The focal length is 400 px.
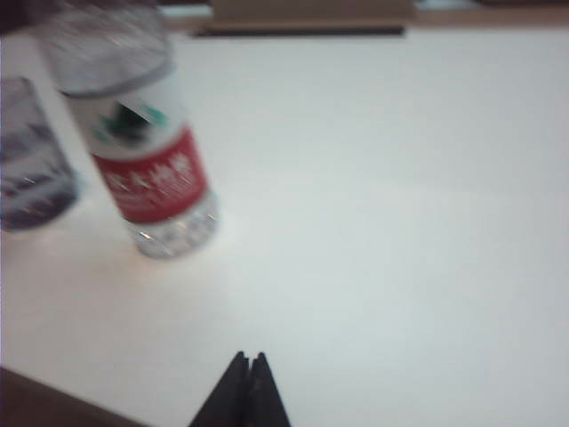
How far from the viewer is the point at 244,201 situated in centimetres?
32.3

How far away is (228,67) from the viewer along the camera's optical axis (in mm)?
572

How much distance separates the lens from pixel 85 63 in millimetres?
184

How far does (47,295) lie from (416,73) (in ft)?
1.400

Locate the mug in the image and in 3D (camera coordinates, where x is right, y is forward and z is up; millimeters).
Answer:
[31,160], at (-195, 308, 39)

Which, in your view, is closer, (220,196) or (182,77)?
(220,196)

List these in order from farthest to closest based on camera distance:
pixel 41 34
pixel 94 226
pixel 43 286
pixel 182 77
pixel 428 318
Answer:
pixel 182 77, pixel 94 226, pixel 43 286, pixel 428 318, pixel 41 34

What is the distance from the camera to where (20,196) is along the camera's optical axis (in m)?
0.315

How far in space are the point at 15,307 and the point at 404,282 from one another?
9.83 inches

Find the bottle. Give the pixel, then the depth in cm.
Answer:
(147,160), 21.7 cm

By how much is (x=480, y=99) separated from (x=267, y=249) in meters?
0.277

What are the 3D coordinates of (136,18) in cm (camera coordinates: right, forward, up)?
(-7.0, 18.5, 8.8)

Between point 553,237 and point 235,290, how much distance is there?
0.201 meters

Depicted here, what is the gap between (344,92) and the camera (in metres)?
0.457

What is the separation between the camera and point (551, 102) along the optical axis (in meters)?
0.378

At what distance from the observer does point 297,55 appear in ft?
1.873

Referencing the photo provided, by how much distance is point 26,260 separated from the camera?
0.990 feet

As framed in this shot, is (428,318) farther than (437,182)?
No

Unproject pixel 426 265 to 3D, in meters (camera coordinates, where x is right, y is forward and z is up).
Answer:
(0.084, 0.248, -0.033)
